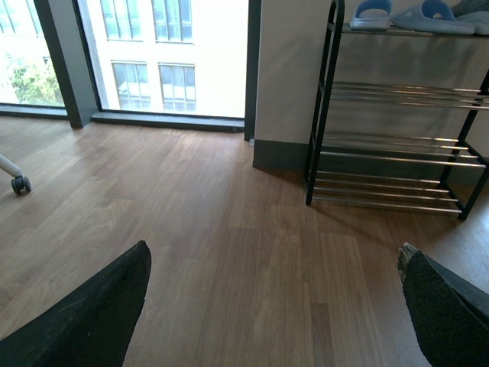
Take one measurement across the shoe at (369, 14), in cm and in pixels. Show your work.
Actual size ~ 8.5 cm
Edges: (354, 14), (389, 14)
Size in pixels = 389 - 354 = 35 px
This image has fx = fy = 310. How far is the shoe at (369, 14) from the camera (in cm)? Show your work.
Depth = focal length * actual size / size in pixels = 310 * 8.5 / 35 = 75.3 cm
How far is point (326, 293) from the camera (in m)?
0.679
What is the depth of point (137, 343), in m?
0.582
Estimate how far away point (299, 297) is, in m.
0.669
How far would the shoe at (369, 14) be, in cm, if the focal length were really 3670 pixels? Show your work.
Depth = focal length * actual size / size in pixels = 3670 * 8.5 / 35 = 891.3 cm
